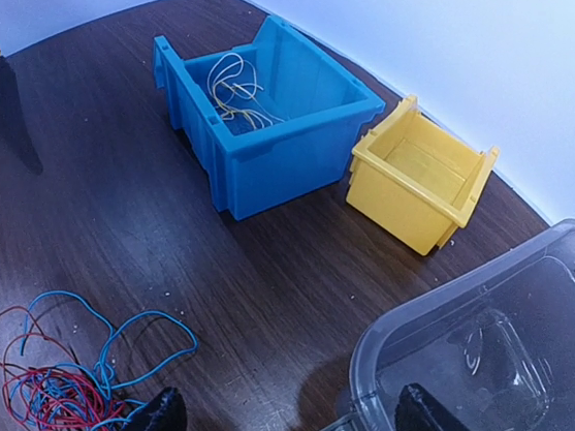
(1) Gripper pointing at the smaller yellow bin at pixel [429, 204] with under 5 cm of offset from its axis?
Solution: no
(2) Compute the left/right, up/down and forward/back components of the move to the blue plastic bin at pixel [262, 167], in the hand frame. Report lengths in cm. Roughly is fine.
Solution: left by 2 cm, up by 1 cm and forward by 22 cm
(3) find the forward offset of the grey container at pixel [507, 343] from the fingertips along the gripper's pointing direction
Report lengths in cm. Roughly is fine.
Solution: 15 cm
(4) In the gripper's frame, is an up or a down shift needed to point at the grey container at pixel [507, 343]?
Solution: down
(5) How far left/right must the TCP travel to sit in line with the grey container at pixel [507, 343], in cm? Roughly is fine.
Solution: right by 22 cm
